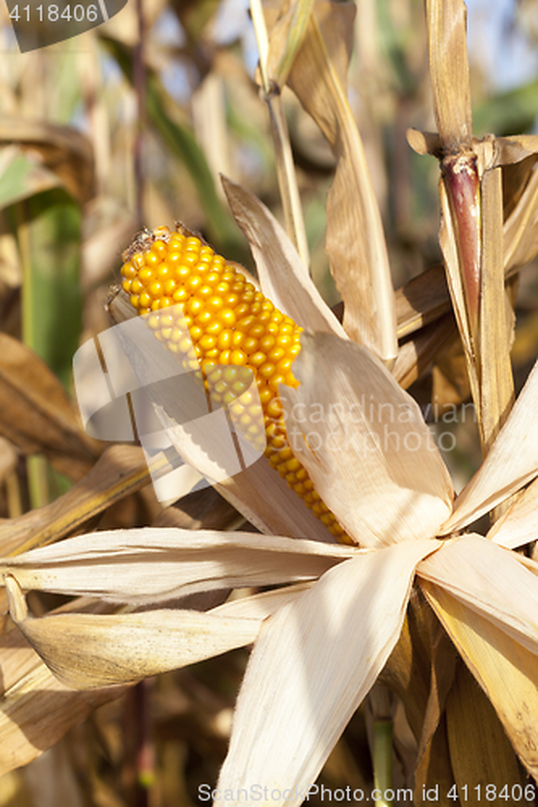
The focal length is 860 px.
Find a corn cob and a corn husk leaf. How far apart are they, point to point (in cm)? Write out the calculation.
Corn cob: at (222, 338), depth ~ 36.2 cm
Corn husk leaf: at (493, 320), depth ~ 37.7 cm
Gap across the image ~ 11.9 cm
Depth gap = 37.7 - 36.2 = 1.5 cm
Distance = sqrt(gap across the image**2 + depth gap**2) = sqrt(11.9**2 + 1.5**2) = 12.0 cm
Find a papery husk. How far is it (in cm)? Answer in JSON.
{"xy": [202, 441], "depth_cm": 39.3}
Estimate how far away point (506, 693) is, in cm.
32.7
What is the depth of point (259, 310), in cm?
36.4
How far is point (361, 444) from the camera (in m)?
0.34
